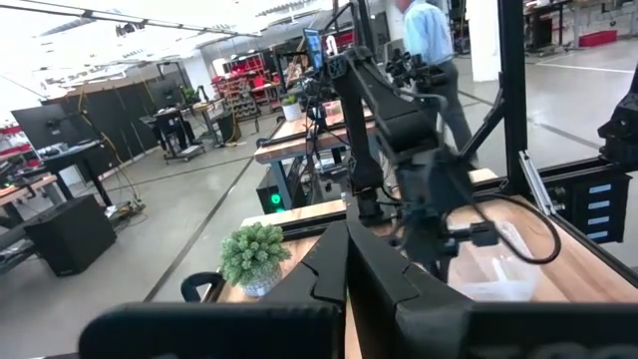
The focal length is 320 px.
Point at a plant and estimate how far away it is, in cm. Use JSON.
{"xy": [253, 250], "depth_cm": 61.3}
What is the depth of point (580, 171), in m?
0.741
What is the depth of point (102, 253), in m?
2.805
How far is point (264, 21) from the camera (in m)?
4.542
